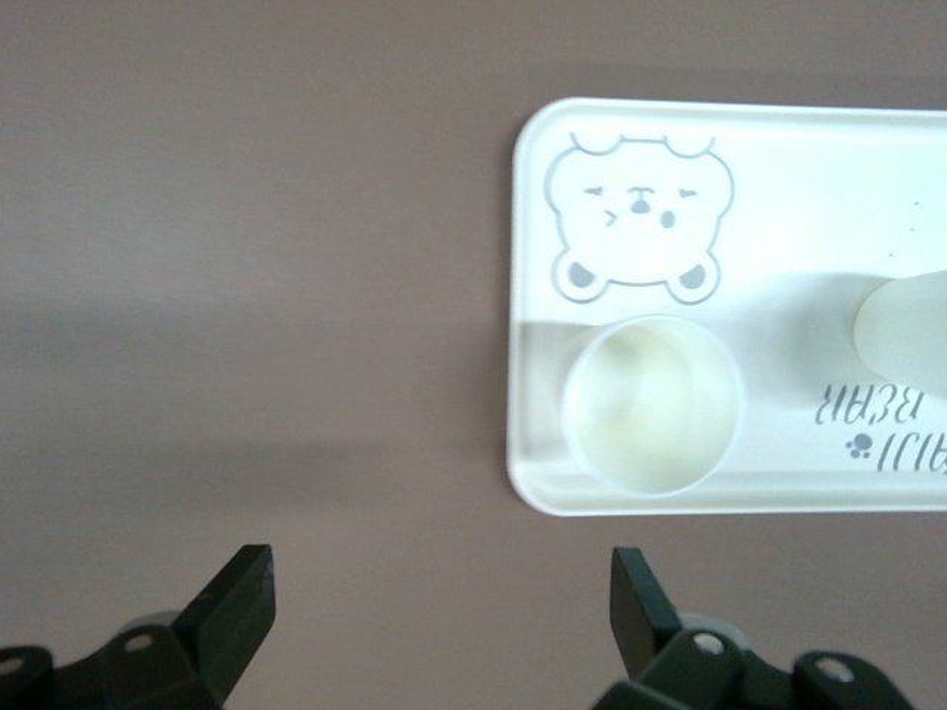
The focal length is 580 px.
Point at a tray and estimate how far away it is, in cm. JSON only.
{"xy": [799, 224], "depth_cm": 31.0}
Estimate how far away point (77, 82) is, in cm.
28.5
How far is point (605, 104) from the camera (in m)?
0.292
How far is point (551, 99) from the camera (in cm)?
29.8
